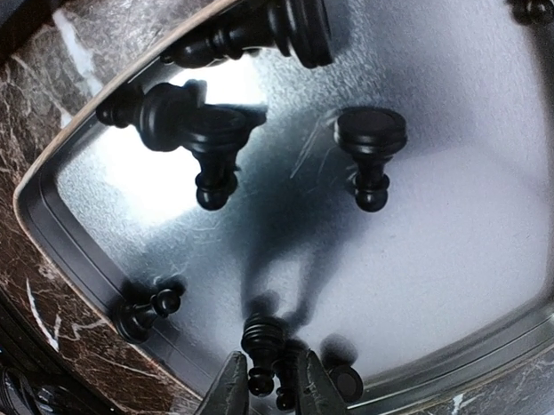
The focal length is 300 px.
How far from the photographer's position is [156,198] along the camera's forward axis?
8.1cm

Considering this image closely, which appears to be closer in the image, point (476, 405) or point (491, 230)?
point (491, 230)

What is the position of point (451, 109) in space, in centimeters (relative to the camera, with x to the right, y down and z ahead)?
(4.4, -2.5, 6.6)

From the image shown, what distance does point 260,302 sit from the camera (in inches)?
3.84

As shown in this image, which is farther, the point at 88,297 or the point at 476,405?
the point at 476,405

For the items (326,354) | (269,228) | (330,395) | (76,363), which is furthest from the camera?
(76,363)

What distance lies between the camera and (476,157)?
7.1cm

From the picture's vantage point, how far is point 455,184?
0.246ft

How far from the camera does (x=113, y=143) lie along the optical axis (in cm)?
7.3

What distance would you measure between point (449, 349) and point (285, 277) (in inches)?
3.42

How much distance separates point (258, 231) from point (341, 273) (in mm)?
29

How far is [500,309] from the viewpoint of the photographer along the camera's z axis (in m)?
0.10

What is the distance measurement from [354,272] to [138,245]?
0.223 feet

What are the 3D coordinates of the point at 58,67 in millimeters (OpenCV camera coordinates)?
(-61, -39, 63)

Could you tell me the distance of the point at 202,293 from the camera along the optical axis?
0.10 meters

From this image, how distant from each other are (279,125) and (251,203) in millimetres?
22

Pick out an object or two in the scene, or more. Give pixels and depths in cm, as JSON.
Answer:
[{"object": "tray wall", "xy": [75, 253], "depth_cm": 8.6}]

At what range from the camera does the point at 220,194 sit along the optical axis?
0.234ft
